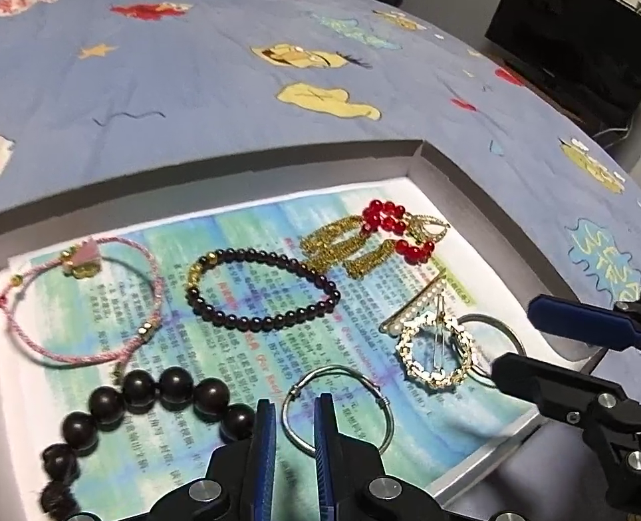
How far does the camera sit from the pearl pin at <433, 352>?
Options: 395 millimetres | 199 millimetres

199 millimetres

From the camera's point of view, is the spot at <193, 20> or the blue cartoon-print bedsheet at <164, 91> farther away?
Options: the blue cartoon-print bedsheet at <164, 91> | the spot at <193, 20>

the spot at <193, 20>

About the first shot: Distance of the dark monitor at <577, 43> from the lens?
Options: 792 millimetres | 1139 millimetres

1139 millimetres

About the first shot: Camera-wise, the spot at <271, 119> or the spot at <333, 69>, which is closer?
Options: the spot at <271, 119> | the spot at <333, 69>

the spot at <271, 119>

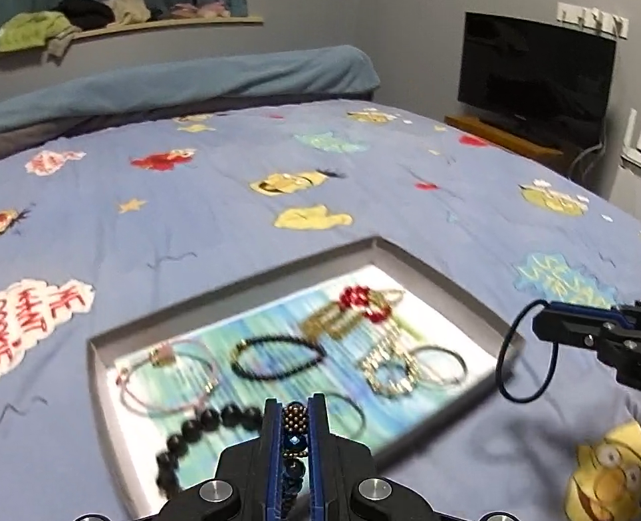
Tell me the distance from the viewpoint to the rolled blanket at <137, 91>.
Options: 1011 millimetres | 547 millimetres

1011 millimetres

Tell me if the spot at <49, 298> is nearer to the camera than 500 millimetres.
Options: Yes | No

Yes

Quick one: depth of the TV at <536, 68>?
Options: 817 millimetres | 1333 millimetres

1333 millimetres

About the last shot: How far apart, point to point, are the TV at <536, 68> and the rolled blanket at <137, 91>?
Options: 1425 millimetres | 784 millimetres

1425 millimetres

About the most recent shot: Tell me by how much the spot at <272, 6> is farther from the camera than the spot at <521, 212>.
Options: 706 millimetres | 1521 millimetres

1521 millimetres

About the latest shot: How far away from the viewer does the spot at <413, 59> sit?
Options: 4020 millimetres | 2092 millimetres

2092 millimetres

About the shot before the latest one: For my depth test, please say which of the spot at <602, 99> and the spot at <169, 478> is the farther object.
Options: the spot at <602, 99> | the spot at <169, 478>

the spot at <602, 99>

